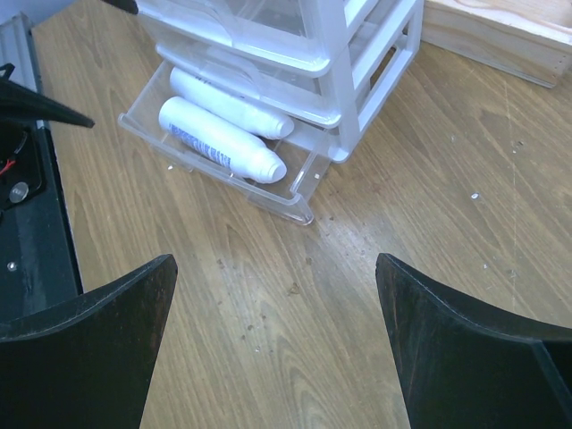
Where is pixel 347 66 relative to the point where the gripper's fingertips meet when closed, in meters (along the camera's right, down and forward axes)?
(0.050, -0.131, 0.112)

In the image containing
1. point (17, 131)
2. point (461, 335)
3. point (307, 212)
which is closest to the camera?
point (461, 335)

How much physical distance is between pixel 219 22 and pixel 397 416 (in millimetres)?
333

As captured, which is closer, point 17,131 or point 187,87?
point 187,87

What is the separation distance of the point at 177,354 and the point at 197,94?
10.66 inches

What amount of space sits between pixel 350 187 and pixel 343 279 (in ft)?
0.30

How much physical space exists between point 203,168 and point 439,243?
0.811 ft

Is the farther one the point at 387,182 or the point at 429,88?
the point at 429,88

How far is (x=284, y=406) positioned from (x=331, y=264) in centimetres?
13.0

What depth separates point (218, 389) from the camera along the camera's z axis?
1.051ft

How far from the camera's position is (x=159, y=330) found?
130 millimetres

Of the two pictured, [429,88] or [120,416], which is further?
[429,88]

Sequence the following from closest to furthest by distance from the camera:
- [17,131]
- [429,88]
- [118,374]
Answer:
[118,374] → [429,88] → [17,131]

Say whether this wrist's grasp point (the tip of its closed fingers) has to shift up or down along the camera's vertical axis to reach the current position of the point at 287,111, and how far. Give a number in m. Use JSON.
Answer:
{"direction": "up", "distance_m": 0.114}

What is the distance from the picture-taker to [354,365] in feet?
0.98

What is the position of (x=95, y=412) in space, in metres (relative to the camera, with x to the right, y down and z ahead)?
(-0.049, 0.050, 0.088)

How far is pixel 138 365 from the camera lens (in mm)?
112

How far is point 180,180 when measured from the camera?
409mm

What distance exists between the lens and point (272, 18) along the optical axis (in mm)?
242

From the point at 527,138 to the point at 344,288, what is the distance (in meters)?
0.22

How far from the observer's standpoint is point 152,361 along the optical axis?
0.406 ft

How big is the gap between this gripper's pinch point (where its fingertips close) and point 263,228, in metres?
0.21

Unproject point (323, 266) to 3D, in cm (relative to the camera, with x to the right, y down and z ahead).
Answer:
(3.3, 4.8, 33.3)

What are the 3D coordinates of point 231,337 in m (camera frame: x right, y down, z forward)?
(-0.054, 0.115, 0.333)

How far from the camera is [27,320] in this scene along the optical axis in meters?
0.08

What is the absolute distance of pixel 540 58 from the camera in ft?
1.04

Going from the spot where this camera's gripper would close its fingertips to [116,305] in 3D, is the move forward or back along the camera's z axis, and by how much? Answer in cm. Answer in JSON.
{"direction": "back", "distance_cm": 5.1}
